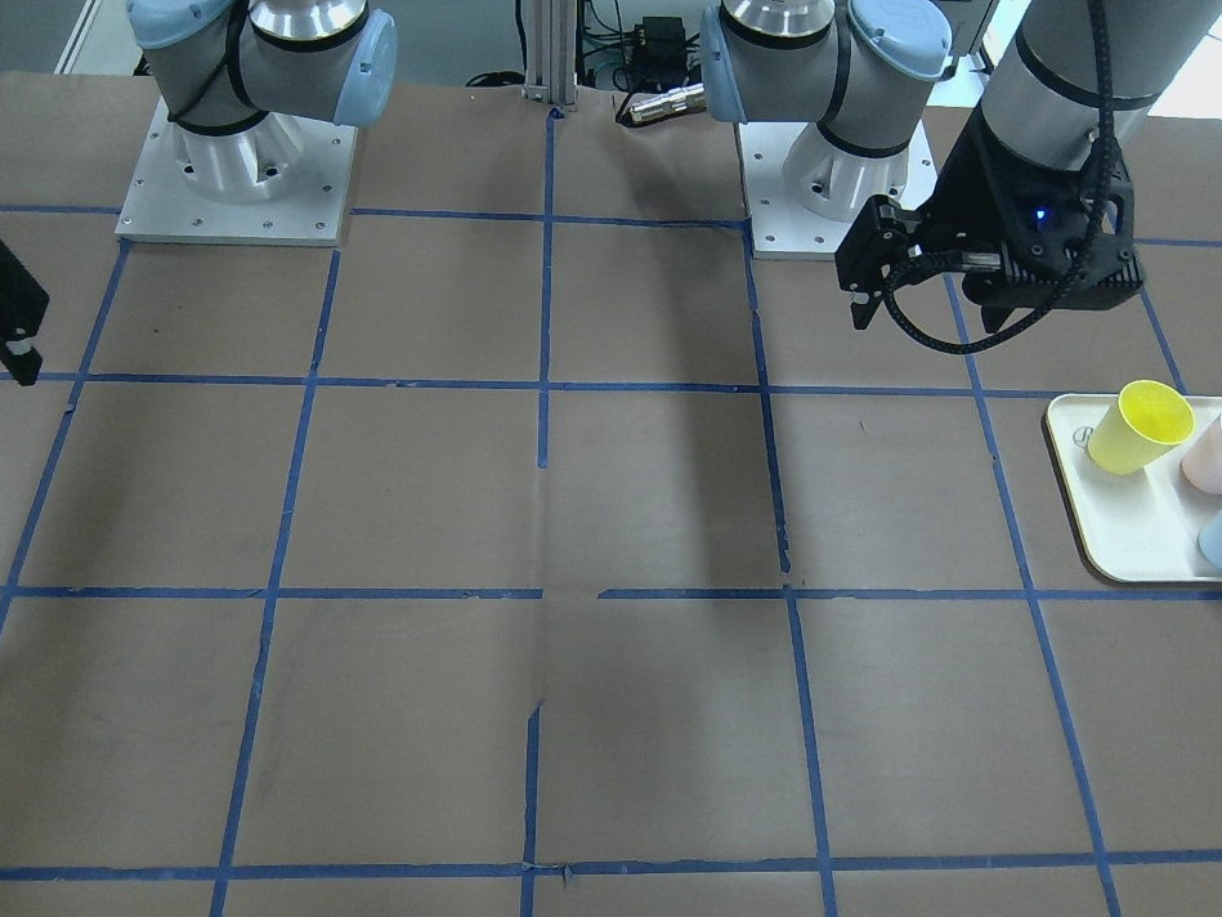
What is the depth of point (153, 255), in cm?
103.5
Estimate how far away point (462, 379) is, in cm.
96.9
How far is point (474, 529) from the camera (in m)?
0.884
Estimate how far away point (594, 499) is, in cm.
90.6
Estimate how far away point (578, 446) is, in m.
0.936
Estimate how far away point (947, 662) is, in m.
0.837
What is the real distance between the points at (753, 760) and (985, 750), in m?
0.209
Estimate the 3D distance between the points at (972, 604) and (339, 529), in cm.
61.9
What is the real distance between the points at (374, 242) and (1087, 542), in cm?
84.4
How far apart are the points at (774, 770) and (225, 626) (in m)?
0.510
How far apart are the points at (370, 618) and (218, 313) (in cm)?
40.9
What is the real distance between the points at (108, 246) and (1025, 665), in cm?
108.5
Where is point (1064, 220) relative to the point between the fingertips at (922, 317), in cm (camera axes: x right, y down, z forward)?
1.1, -2.1, -17.2
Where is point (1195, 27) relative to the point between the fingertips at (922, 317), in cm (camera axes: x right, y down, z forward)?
3.2, -8.4, -24.0
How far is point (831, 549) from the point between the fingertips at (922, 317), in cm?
33.1
